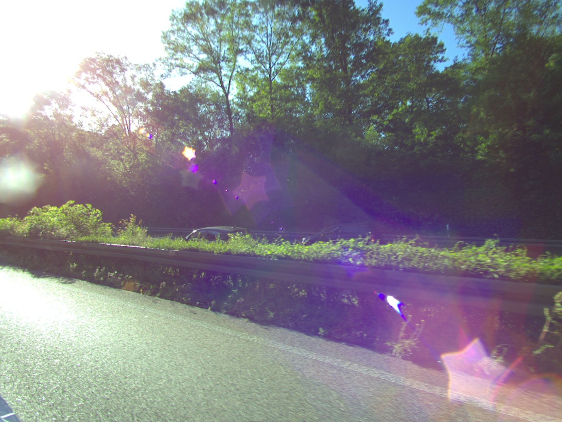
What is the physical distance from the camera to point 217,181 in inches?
1097

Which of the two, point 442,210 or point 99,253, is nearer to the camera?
point 99,253

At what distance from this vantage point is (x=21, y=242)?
11.3 meters

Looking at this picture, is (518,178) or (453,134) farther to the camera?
(453,134)

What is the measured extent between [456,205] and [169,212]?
2402cm

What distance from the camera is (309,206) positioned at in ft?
82.3

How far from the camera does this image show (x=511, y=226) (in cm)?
1786

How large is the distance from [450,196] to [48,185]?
174 feet

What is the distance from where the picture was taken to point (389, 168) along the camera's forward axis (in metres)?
21.4

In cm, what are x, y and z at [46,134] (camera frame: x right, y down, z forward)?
(-3845, -1216, 5503)

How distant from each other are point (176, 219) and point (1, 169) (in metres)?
37.6

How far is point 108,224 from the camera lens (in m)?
11.7

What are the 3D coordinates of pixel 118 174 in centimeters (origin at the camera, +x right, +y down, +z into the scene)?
(-2233, -491, 4682)

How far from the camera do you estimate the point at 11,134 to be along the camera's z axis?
49811mm

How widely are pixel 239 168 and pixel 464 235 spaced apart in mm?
16218

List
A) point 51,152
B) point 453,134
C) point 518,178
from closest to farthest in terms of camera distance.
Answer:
point 518,178 → point 453,134 → point 51,152

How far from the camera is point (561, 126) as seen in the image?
17749mm

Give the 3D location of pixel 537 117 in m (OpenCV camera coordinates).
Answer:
(11.88, -4.21, 17.12)

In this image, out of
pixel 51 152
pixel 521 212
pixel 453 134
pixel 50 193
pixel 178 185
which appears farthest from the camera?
pixel 51 152

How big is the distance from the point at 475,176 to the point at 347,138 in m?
10.4

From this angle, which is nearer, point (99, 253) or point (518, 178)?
point (99, 253)

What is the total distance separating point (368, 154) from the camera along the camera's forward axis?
2269 centimetres

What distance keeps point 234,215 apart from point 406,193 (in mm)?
13443
